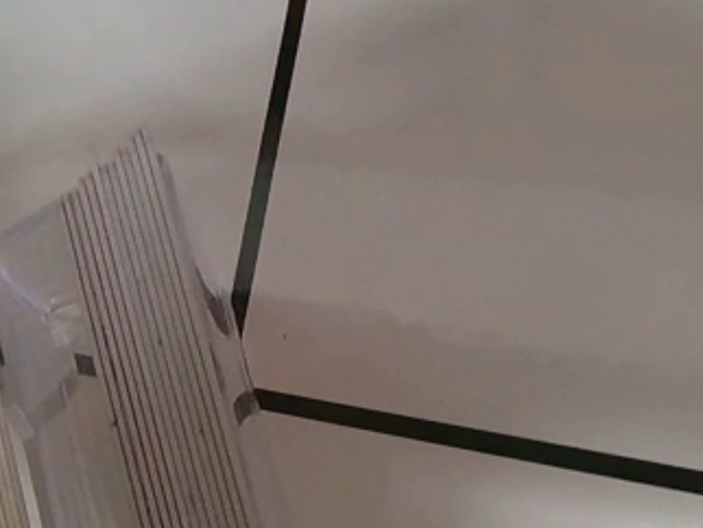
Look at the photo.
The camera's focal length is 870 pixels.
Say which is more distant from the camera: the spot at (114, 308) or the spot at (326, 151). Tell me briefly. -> The spot at (326, 151) is further away.
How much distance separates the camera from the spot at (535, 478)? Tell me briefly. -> 14.9 centimeters, roughly.
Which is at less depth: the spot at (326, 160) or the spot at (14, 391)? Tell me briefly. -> The spot at (14, 391), it seems.
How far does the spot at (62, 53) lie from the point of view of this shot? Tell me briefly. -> Roughly 19.4 centimeters from the viewpoint.
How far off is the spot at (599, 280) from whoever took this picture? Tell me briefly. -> It's about 15.2 centimeters away.
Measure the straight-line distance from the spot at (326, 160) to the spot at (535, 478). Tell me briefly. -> My estimate is 7.2 centimeters.
